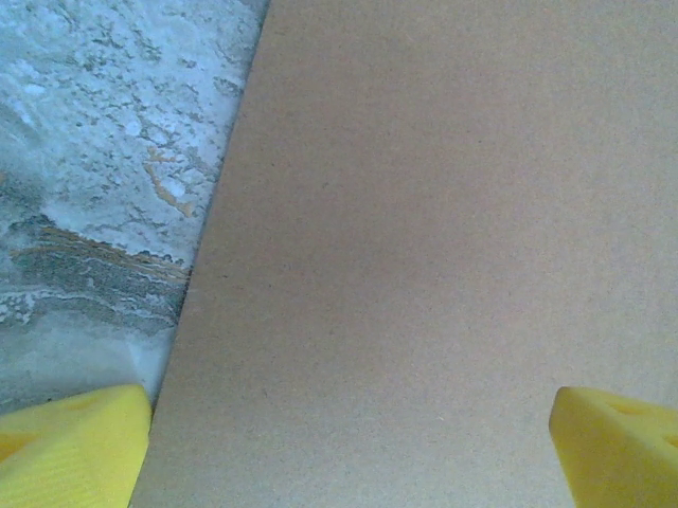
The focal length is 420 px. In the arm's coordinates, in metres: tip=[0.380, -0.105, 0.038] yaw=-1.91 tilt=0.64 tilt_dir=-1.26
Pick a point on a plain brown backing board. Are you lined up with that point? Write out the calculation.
Plain brown backing board: at (439, 240)
Spot straight below the gripper: (314, 383)
Gap right in the image ≈ 0.039 m
Gap up in the image ≈ 0.037 m
Image right, in the arm's axes = (cos(yaw), sin(yaw)) = (cos(-1.91), sin(-1.91)) = (-0.333, -0.943)
Image up, in the arm's axes = (-sin(yaw), cos(yaw)) = (0.943, -0.333)
Move = gap right * image right + gap up * image up = 0.039 * (-0.333, -0.943) + 0.037 * (0.943, -0.333) = (0.022, -0.049) m
Target = tip + move = (0.380, -0.105) + (0.022, -0.049) = (0.402, -0.154) m
Distance to move = sqrt(0.022^2 + (-0.049)^2) = 0.054 m
Lined up (within 0.02 m)? 0.054 >= 0.02, so no
